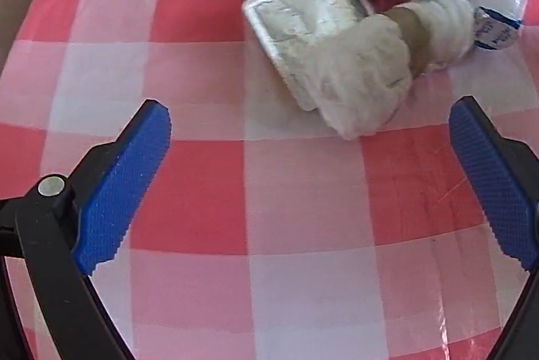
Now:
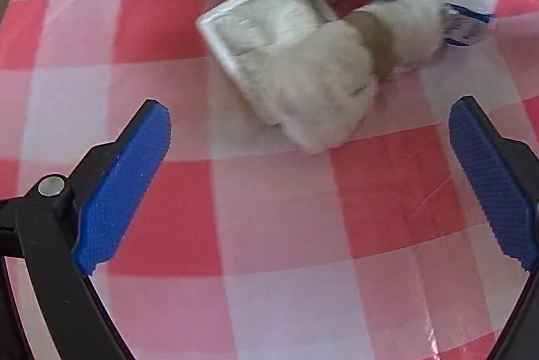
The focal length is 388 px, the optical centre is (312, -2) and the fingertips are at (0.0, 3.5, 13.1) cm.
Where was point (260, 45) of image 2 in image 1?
[301, 33]
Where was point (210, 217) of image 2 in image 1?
[240, 197]
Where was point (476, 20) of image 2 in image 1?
[506, 25]
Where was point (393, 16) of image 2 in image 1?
[431, 15]
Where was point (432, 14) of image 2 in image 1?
[466, 16]
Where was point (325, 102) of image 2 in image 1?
[364, 90]
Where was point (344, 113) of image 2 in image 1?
[381, 103]
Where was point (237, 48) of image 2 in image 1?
[278, 34]
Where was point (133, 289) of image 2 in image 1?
[154, 264]
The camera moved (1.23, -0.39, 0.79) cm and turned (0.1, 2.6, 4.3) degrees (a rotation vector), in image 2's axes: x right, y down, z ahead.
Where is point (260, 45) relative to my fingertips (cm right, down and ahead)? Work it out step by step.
Same point in image 1: (301, 33)
Lens distortion: small
Corrected for the turn = (301, 33) rotated by (-0.1, -2.6, -4.3) degrees = (286, 35)
Disparity in x = 286 − 260 = 26 px
Pixels from centre = 286 − 312 = -26 px
Depth = (focal length × move right − pixels from centre × move ahead) ÷ disparity = (388 × 1.23 − (-26) × 0.79) ÷ 26 = (477.24 − (-20.54)) ÷ 26 = 497.78 ÷ 26 = 19.1 cm
Right of the camera = (x − centre x) × depth ÷ focal length = (260 − 312) × 19.1 ÷ 388 = -2.6 cm
Down from the camera = (y − centre y) × depth ÷ focal length = (45 − (-2)) × 19.1 ÷ 388 = 2.3 cm
Offset = (right, down, depth) − fingertips = (-2.6, 2.3, 19.1) − (0.0, 3.5, 13.1) = (-2.6, -1.2, 6.0) cm
Would closing now pinch that exact spot? no
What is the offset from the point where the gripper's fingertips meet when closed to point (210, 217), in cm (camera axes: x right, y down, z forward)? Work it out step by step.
Same point in image 1: (240, 197)
Lens distortion: too large to triangulate
Depth by eye ≈ 14.8 cm
Right of the camera ≈ -4.5 cm
Down from the camera ≈ 9.7 cm
Offset = (right, down, depth) − fingertips = (-4.5, 9.7, 14.8) − (0.0, 3.5, 13.1) = (-4.5, 6.2, 1.7) cm
Would closing now pinch that exact spot? no
